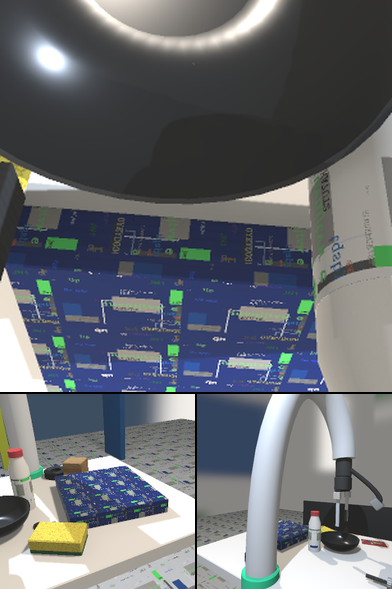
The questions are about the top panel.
* **camera depth of the box at [172, 321] (m):** 0.304
* **the box at [172, 321] L/R of the jaws:** left
